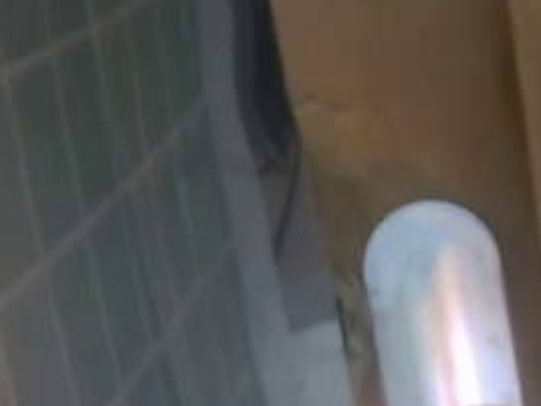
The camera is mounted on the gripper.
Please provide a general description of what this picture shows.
The picture is a blurry close view of a dark surface with a grid of pale lines on the left, a grey strip beside it, a brown surface, and a shiny pale shape with a rounded end at the lower right.
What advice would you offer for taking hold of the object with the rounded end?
It should be approached slowly and held gently, as its surface appears smooth and may be slippery.
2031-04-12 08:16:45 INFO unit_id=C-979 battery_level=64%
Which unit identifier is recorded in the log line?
The recorded unit identifier is C-979.
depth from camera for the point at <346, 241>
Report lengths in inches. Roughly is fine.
Roughly 6 inches.
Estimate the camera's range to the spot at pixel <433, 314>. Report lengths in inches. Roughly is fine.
About 6 inches from the camera.
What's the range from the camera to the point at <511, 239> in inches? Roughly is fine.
Somewhere near 6 inches.
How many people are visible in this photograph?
None are visible.
